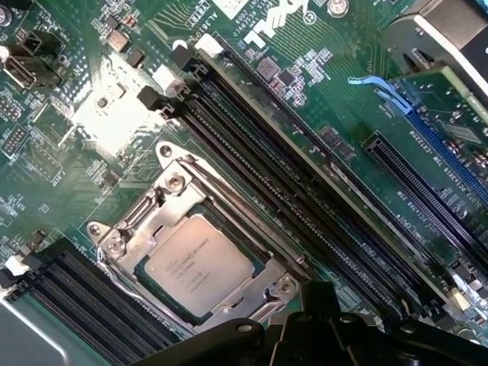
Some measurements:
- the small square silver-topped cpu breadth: 3.8 cm
